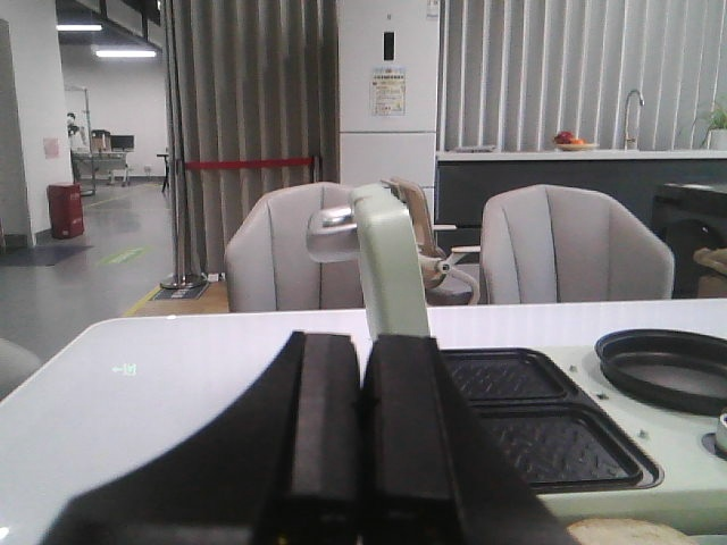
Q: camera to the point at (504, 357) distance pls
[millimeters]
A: 597
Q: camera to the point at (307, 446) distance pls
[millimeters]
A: 81
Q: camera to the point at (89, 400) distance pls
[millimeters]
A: 626
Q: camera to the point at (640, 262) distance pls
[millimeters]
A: 1436
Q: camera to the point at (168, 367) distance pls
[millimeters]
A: 713
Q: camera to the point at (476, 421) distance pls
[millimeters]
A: 88
